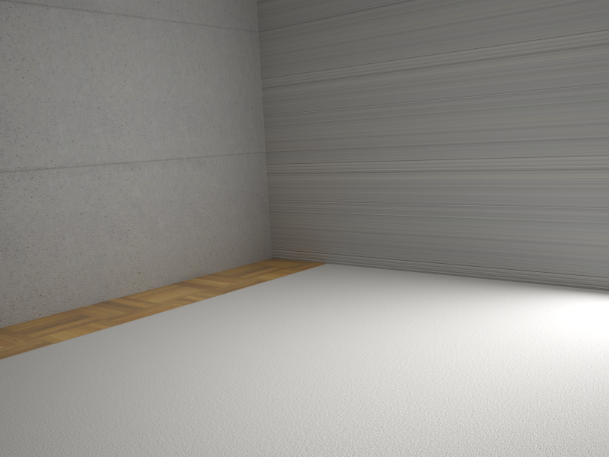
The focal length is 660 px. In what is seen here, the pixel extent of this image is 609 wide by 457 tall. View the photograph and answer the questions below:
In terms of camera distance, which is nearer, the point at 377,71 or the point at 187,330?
the point at 187,330

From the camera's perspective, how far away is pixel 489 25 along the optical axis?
5048mm

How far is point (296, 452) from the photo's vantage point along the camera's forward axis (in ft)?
8.70

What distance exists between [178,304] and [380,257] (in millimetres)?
1890

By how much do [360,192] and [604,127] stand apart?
2.16 meters

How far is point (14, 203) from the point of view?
4729 millimetres

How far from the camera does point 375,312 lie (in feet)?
15.1

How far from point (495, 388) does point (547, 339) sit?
0.83 metres

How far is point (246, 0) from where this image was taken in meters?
6.41

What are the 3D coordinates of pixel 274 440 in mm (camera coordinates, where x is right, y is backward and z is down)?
(-120, -2756, 845)

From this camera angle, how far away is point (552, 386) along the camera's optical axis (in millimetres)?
3155

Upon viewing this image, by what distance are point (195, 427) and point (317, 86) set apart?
397 centimetres

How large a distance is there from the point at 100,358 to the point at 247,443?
1.51m

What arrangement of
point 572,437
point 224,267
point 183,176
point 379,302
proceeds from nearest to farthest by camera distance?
point 572,437, point 379,302, point 183,176, point 224,267

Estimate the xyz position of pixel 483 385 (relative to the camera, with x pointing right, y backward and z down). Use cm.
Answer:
(84, -321, 73)

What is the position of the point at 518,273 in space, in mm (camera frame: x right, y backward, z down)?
(1650, -5219, 345)

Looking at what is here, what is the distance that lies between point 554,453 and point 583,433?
226 millimetres

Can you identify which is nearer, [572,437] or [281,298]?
[572,437]

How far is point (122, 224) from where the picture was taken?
5.45m

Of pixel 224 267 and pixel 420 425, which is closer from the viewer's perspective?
pixel 420 425

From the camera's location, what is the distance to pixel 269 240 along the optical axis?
6.83 meters

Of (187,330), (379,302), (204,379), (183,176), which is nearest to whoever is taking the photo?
(204,379)

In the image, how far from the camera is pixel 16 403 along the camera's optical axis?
3.30 metres
